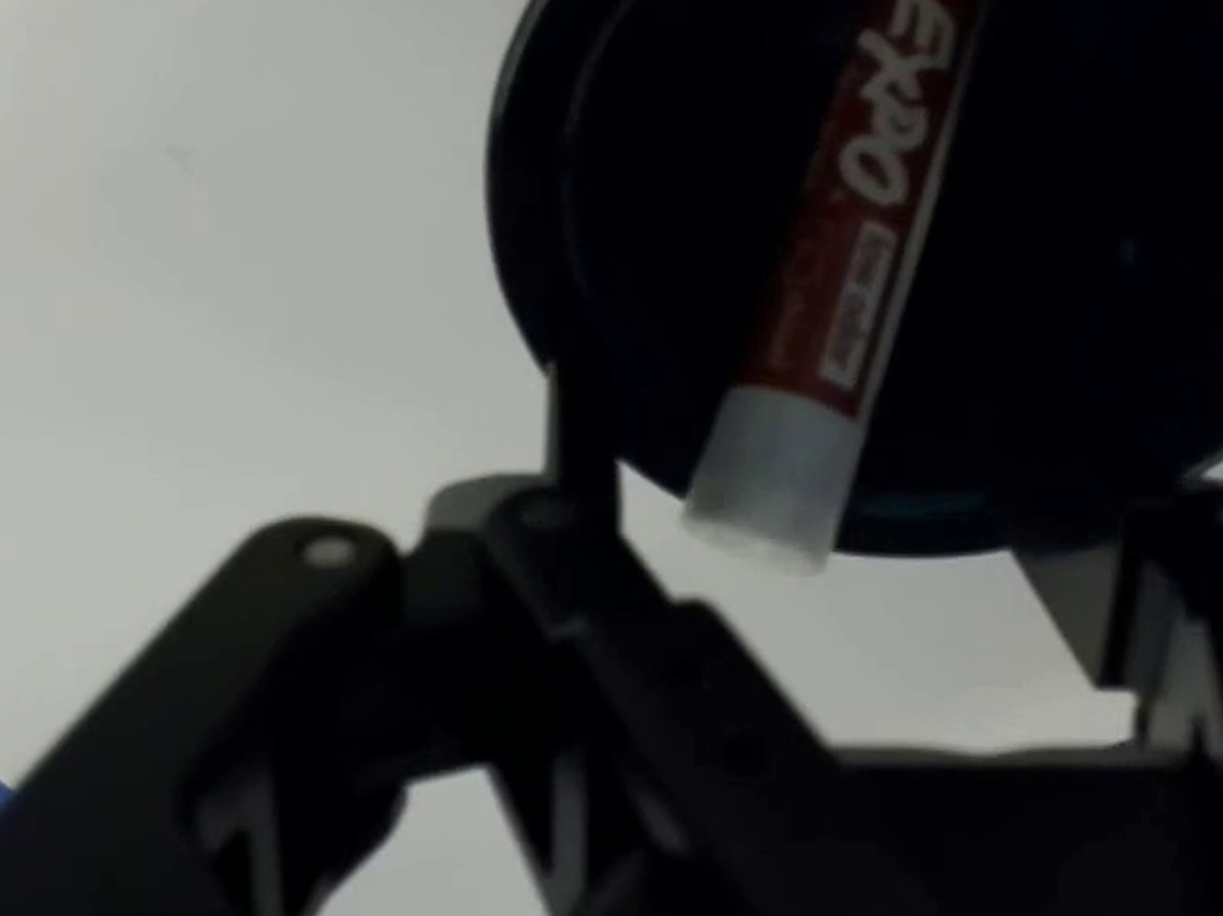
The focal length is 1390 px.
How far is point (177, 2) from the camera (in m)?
0.251
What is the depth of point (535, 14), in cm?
15.9
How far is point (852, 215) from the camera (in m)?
0.174
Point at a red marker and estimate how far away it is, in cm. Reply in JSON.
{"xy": [861, 198], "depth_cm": 17.5}
